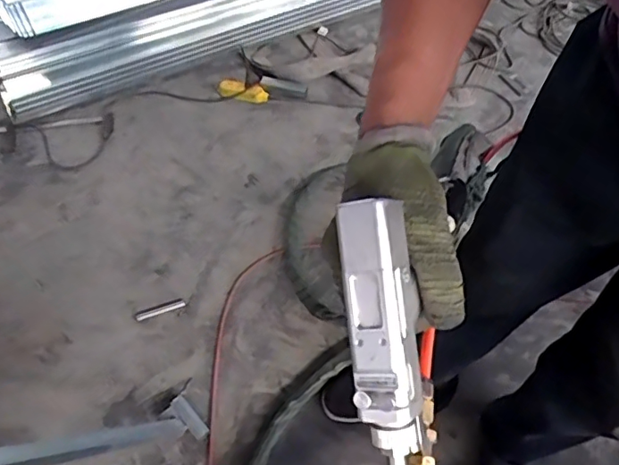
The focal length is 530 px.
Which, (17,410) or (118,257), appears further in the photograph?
(118,257)

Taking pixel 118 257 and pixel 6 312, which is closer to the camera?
pixel 6 312

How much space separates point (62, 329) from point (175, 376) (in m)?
0.31

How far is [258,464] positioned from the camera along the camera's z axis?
1.10 meters

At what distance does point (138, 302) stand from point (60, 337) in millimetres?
198

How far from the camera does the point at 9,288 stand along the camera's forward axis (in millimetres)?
1308

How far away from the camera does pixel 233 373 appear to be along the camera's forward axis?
1.25 meters

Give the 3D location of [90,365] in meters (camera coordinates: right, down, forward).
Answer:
(-0.519, 0.315, 1.249)

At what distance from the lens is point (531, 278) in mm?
778

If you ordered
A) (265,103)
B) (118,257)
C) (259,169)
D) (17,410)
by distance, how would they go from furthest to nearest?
(265,103) → (259,169) → (118,257) → (17,410)

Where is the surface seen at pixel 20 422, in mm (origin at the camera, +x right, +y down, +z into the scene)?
(-629, 414, 1147)

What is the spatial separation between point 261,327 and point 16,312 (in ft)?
1.96

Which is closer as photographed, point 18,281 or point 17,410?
point 17,410

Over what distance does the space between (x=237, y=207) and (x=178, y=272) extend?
0.881 ft

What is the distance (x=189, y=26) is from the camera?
1741 millimetres

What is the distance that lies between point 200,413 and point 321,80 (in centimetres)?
118.2

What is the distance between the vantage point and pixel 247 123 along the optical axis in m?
1.76

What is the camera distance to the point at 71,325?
4.262ft

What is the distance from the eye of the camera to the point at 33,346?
125.3cm

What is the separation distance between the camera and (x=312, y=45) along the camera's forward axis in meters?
2.00

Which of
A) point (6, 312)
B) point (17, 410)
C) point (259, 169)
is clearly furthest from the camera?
point (259, 169)

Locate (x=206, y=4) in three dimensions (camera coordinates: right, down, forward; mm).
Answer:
(-344, -765, 1763)

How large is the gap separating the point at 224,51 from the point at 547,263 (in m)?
1.45
